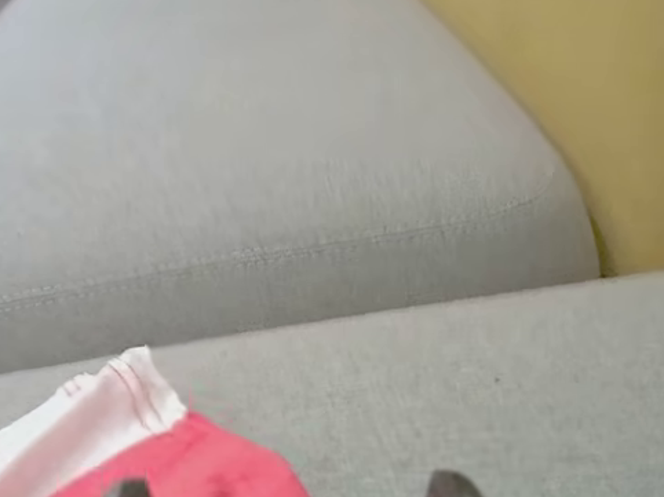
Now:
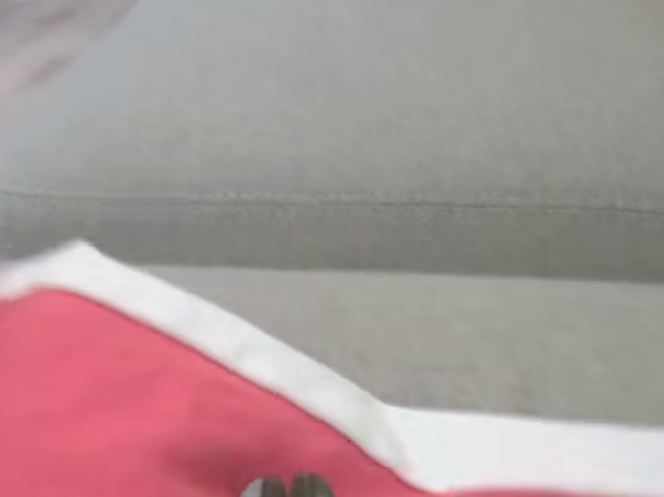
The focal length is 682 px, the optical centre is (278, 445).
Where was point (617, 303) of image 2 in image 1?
[259, 361]
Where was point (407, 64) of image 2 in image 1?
[143, 145]
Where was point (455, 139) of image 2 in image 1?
[184, 212]
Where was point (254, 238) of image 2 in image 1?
[35, 329]
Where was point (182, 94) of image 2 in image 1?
out of view
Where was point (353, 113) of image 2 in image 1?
[99, 203]
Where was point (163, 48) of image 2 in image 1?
out of view
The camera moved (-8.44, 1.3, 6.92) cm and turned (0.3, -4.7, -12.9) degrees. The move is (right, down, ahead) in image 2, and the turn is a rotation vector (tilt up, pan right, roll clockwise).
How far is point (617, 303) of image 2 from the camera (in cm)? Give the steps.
In image 1: (259, 361)
Lens distortion: small
Corrected for the turn = (259, 361) rotated by (-0.3, 4.7, 12.9) degrees = (333, 369)
Disparity in x = 333 − 617 = -284 px
Pixels from centre = 333 − 278 = 55 px
Depth = (focal length × move right − pixels from centre × move ahead) / disparity = (682 × (-8.44) − 55 × 6.92) / (-284) = (-5756.08 − 380.6) / (-284) = -6136.68 / (-284) = 21.6 cm
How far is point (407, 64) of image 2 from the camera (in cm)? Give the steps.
In image 1: (143, 145)
Lens distortion: small
Corrected for the turn = (143, 145) rotated by (-0.3, 4.7, 12.9) degrees = (269, 136)
Disparity in x = 269 − 407 = -138 px
Pixels from centre = 269 − 278 = -9 px
Depth = (focal length × move right − pixels from centre × move ahead) / disparity = (682 × (-8.44) − (-9) × 6.92) / (-138) = (-5756.08 − (-62.28)) / (-138) = -5693.8 / (-138) = 41.3 cm
